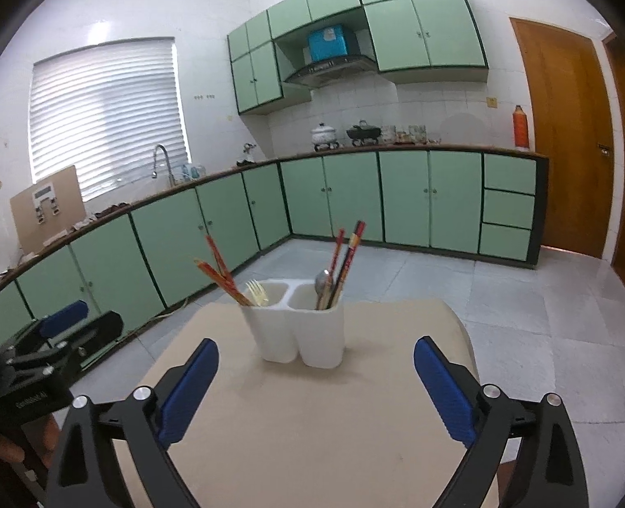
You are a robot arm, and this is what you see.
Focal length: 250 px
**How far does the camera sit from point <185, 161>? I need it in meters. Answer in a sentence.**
It's about 1.97 m away.

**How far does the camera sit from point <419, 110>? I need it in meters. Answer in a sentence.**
It's about 1.78 m away.

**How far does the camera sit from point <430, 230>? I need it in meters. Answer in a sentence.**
It's about 1.66 m away.

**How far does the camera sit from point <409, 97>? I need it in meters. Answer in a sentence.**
It's about 1.77 m away.

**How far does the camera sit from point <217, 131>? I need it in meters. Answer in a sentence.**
It's about 2.19 m away.

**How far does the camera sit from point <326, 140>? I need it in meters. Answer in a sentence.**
It's about 2.08 m away.

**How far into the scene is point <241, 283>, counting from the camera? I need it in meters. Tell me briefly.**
Depth: 1.78 m.

